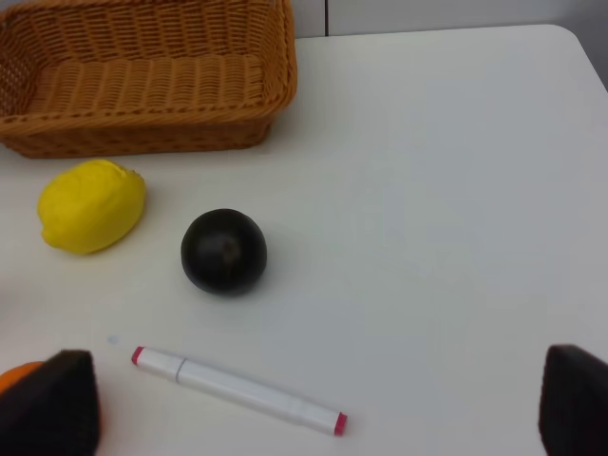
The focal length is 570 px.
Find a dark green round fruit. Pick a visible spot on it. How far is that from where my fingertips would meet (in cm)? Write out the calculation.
Where the fingertips would meet: at (326, 379), depth: about 12.0 cm
Dark green round fruit: at (222, 242), depth: about 40.3 cm
Forward = object depth - fingertip depth = 40.3 - 12.0 = 28.3 cm
Right of the fingertips: about -6.2 cm
Down from the fingertips: about -2.3 cm
Total distance = sqrt(forward^2 + right^2 + down^2) = sqrt(28.3^2 + (-6.2)^2 + (-2.3)^2) = 29.1 cm
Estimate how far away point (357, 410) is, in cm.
37.8
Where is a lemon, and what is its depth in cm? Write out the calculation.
Position in the image: (91, 204)
Opposite edges: (42, 231), (143, 180)
Apparent span = sqrt((143 - 42)^2 + (231 - 180)^2) = 113 px
Real span: about 8.6 cm
Depth = focal length * real span / apparent span = 570 * 8.6 / 113 = 43.4 cm
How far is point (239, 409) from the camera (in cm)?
38.3
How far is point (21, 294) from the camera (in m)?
0.452
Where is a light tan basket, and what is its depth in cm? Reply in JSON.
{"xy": [104, 76], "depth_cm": 59.8}
